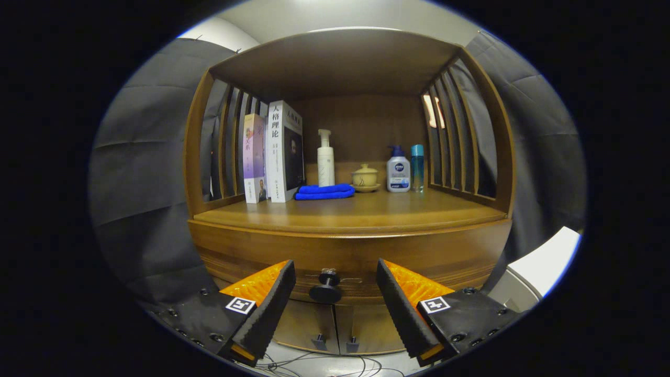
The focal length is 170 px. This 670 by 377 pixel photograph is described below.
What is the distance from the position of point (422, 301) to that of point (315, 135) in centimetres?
55.3

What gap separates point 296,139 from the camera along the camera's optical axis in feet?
1.43

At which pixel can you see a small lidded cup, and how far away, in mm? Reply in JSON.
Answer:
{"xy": [365, 177], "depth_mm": 434}

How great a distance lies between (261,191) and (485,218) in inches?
17.65

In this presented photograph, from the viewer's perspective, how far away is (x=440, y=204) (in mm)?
273

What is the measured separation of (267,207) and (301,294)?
19.3cm

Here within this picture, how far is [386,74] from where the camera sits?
0.34 meters

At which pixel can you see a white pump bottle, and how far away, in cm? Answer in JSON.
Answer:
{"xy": [325, 159], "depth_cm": 43.1}

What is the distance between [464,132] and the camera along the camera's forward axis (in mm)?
268

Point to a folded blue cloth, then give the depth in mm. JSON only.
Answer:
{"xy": [324, 191], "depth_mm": 384}

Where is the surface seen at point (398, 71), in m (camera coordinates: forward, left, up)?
(0.315, -0.154, 0.372)

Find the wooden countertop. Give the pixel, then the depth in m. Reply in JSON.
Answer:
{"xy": [356, 212], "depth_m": 0.264}

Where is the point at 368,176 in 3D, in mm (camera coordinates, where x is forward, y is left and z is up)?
(434, -72, 57)

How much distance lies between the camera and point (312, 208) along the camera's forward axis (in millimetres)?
306

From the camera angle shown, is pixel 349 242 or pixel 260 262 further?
pixel 260 262

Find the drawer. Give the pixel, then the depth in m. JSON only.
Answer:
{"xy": [345, 254], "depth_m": 0.191}

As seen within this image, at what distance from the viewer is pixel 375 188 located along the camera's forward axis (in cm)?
43.8

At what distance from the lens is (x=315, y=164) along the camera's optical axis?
20.98 inches

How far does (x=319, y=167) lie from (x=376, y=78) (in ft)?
1.12

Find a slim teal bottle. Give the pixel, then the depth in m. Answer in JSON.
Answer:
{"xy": [417, 167], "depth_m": 0.424}

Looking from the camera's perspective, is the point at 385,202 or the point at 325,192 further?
the point at 325,192

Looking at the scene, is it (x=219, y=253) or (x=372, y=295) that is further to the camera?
(x=219, y=253)

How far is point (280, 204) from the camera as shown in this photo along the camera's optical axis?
33.5cm
